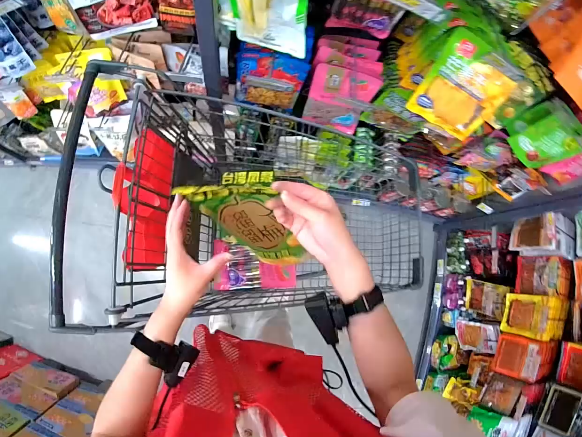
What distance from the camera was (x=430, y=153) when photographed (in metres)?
1.11

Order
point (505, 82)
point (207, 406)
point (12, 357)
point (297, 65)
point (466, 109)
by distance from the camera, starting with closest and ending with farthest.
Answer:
point (207, 406) → point (505, 82) → point (466, 109) → point (297, 65) → point (12, 357)

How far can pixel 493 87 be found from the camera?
17.96 inches

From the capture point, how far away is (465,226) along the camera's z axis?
4.624 feet

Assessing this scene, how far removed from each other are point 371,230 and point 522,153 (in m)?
0.60

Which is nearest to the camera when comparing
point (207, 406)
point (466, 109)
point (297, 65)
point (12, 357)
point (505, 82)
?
point (207, 406)

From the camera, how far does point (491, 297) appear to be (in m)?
1.12

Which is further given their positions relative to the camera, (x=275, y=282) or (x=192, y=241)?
(x=275, y=282)

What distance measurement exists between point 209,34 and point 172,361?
509 millimetres

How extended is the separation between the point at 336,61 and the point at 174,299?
0.69m

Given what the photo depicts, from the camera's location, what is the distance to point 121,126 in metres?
0.90

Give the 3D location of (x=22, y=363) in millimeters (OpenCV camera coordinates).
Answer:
(-1366, 701, 849)

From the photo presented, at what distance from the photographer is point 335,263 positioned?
0.36m

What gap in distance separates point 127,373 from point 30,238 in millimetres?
1685

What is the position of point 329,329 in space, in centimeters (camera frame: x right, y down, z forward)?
(5.3, 14.3, 35.9)

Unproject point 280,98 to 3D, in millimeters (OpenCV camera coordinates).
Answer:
(-24, -353, 802)

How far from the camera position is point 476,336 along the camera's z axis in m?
1.11

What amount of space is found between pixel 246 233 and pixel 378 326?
0.25 metres

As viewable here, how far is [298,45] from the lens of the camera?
0.48 meters

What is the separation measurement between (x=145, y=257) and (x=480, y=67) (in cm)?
80.1

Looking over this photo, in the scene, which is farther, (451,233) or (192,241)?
(451,233)

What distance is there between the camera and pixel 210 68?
49.4cm

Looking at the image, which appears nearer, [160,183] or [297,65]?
[160,183]
